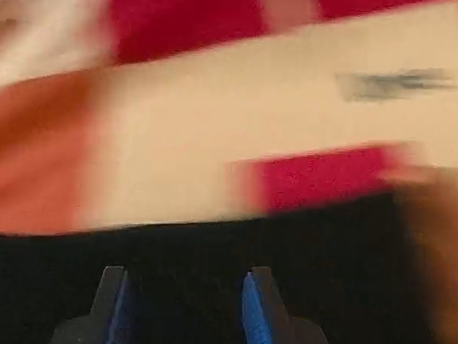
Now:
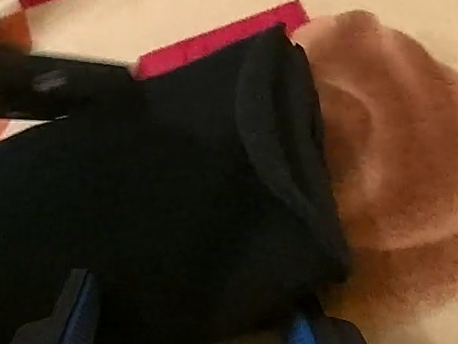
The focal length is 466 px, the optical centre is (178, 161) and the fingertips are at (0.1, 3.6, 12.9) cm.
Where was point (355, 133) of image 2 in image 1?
[438, 287]
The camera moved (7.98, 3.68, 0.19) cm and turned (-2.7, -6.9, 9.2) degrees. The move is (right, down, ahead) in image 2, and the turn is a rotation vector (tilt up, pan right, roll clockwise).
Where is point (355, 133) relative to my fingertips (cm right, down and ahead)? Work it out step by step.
Same point in image 1: (438, 287)
Lens distortion: too large to triangulate
Depth ~ 15.0 cm
Right of the camera ~ 6.0 cm
Down from the camera ~ -0.9 cm
Offset = (right, down, depth) - fingertips = (6.0, -0.9, 15.0) - (0.1, 3.6, 12.9) = (5.9, -4.5, 2.1) cm
Between the fingers? no
